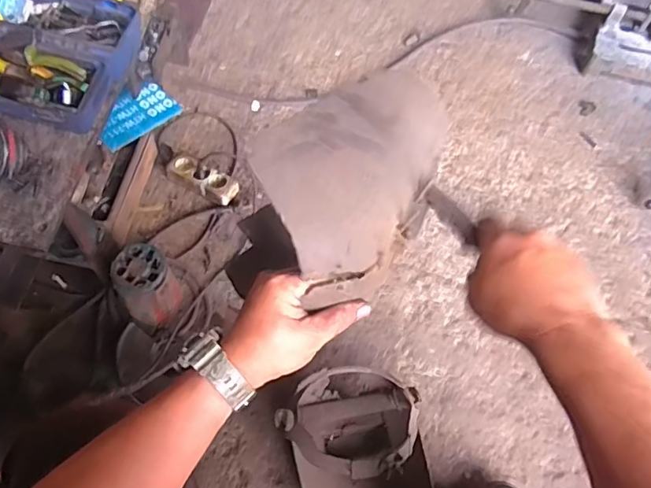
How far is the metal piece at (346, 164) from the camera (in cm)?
45.9
